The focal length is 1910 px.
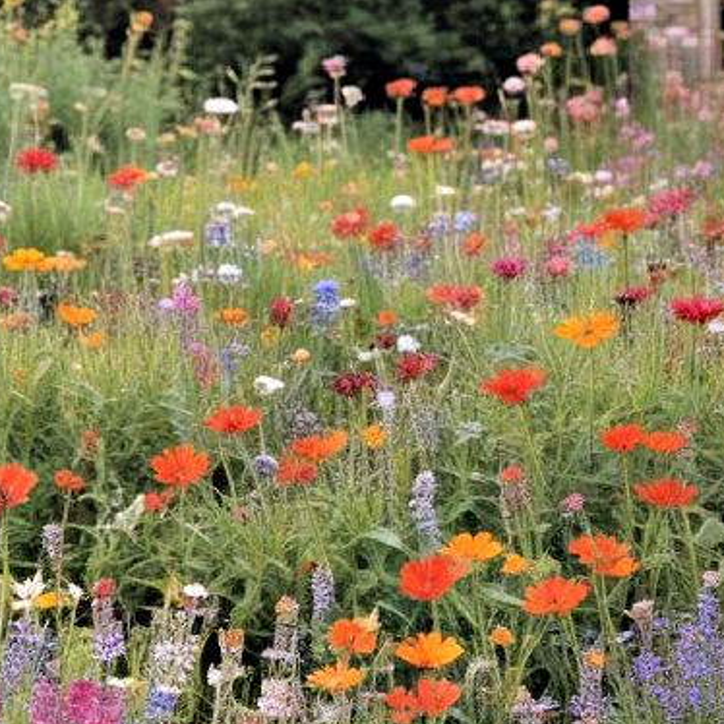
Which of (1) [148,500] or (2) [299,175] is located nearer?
(1) [148,500]

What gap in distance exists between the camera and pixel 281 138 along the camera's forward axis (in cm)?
793

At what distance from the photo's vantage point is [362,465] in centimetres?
382

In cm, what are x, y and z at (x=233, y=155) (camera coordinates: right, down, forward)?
(-52, -83, 774)

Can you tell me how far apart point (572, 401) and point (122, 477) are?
993 mm

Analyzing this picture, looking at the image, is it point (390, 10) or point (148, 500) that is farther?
point (390, 10)

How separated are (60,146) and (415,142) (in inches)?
167

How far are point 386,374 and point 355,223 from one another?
0.53 metres

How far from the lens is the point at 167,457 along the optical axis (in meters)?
3.17

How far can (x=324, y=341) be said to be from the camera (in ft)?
15.4

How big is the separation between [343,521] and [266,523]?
148 millimetres

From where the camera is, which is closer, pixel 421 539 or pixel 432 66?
pixel 421 539

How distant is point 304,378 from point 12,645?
5.73 feet

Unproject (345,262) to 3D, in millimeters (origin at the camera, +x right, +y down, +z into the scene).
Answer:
(-46, -274, 5301)

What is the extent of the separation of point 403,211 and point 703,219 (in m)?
1.01

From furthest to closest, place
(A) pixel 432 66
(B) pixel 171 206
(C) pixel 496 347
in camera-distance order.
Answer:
1. (A) pixel 432 66
2. (B) pixel 171 206
3. (C) pixel 496 347

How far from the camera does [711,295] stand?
4.70 meters

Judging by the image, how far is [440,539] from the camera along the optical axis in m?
3.61

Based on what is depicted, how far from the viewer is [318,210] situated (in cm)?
670

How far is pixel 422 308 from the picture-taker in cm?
490

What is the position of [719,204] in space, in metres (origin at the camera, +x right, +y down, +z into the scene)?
(1.28, -0.56, 6.95)

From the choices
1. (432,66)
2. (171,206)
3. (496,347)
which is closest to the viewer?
(496,347)

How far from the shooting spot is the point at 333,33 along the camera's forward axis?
13.9 meters
